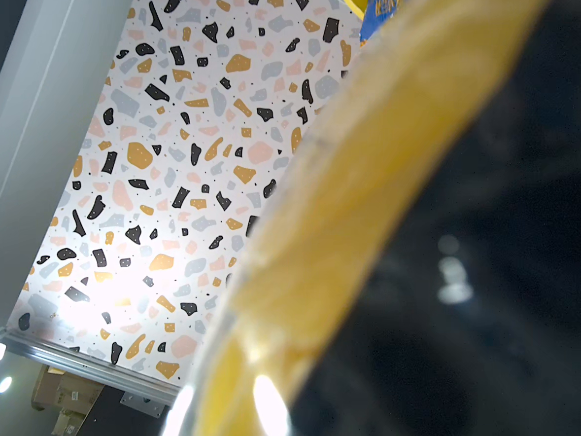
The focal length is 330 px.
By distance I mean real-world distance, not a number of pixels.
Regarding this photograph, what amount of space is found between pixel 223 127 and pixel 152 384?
2.050 feet

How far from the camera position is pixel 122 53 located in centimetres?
81.3

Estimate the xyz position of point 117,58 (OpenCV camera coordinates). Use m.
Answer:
(-0.409, -0.355, 0.814)

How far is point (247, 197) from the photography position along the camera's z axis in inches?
33.62

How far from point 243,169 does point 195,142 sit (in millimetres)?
130

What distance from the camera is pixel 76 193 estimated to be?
0.84 meters

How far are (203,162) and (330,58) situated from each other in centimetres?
39.9

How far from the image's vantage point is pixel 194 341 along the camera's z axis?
86.8 centimetres

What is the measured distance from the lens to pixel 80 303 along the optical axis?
84.6cm

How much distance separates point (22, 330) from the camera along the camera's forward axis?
0.83m

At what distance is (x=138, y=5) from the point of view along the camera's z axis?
797 millimetres

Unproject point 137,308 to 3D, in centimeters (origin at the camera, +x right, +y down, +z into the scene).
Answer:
(-37.6, 21.0, 85.5)

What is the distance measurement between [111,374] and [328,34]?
0.94m

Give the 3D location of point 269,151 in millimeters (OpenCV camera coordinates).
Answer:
(-50, -158, 845)

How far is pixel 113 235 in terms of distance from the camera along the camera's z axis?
847 millimetres

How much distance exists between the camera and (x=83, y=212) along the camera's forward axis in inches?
33.16

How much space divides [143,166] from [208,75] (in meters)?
0.26

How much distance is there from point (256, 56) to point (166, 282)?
571 mm
